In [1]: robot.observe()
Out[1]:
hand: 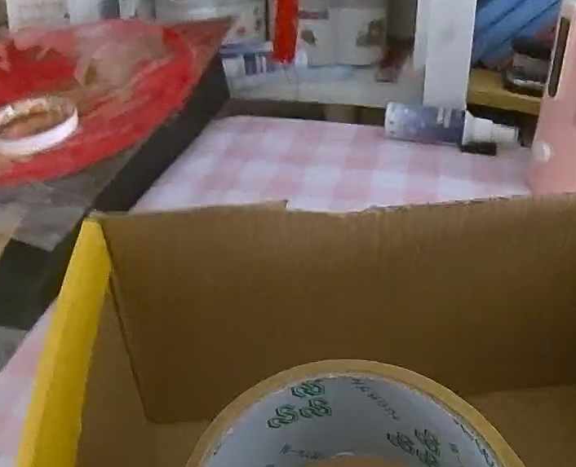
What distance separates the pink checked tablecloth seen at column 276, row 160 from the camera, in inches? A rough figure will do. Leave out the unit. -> 21
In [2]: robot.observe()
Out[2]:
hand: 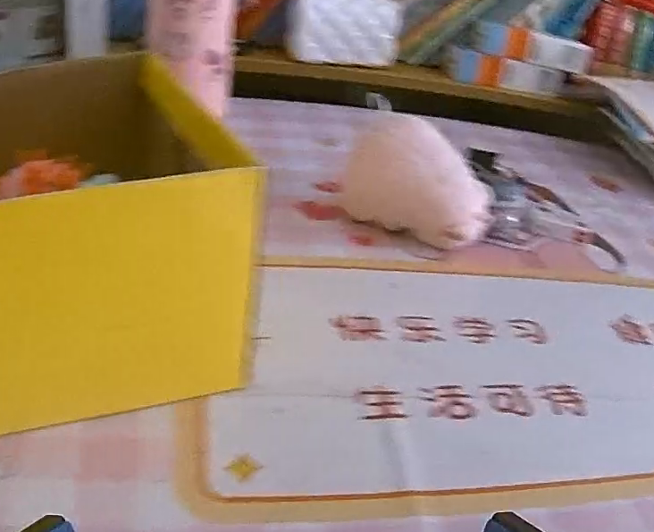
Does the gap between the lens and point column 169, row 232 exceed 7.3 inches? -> Yes.
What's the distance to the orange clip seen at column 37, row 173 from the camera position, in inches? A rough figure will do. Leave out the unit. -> 14
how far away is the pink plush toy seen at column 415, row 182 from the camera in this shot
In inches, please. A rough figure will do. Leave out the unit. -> 18
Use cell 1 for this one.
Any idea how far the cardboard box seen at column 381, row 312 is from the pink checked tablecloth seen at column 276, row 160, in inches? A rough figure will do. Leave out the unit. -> 12
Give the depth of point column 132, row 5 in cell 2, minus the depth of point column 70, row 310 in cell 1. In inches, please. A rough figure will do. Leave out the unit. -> 22
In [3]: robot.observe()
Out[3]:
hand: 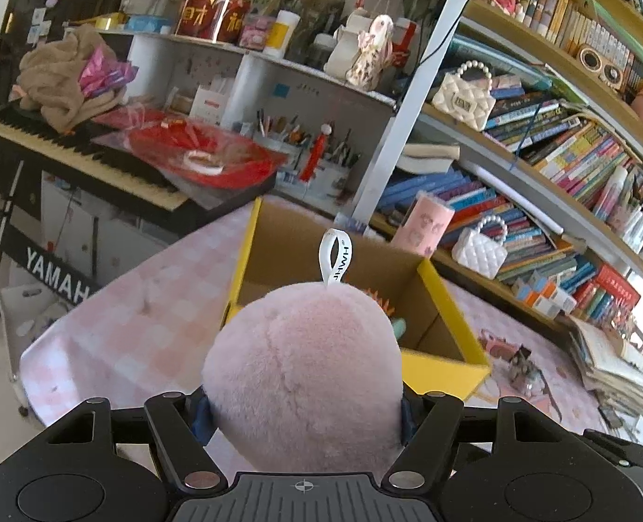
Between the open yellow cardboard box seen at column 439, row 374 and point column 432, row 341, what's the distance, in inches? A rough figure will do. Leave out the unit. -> 5
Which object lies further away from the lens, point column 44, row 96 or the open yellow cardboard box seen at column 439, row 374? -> point column 44, row 96
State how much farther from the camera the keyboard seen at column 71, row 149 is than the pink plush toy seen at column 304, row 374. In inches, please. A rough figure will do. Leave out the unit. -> 20
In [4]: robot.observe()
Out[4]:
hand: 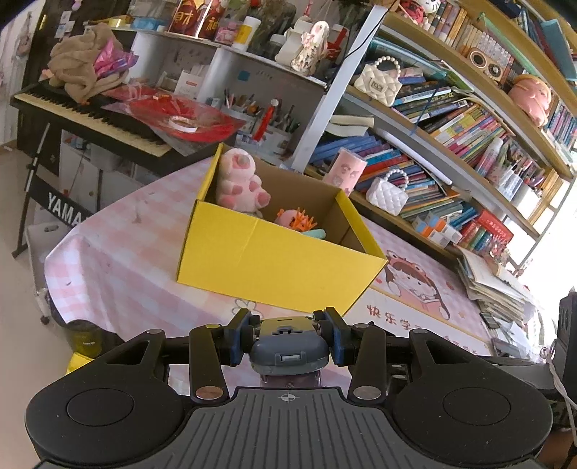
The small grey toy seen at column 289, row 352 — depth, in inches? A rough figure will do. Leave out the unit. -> 4
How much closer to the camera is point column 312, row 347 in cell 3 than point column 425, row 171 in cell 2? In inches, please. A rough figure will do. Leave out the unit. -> 14
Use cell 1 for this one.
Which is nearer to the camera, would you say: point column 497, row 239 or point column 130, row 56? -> point column 497, row 239
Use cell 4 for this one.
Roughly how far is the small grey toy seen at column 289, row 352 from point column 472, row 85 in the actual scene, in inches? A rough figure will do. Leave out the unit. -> 40
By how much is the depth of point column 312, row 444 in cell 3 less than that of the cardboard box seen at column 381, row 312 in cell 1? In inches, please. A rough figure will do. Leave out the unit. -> 6
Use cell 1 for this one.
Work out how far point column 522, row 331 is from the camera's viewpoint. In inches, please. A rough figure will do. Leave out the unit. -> 10
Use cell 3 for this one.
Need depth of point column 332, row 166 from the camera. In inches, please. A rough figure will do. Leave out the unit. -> 36
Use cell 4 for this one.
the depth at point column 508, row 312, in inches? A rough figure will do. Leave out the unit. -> 26
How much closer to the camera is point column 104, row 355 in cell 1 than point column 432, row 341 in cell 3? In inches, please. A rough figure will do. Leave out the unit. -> 7
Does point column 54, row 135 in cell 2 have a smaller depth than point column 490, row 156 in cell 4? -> Yes.
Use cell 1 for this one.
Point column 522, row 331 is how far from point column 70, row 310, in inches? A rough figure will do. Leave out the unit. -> 8
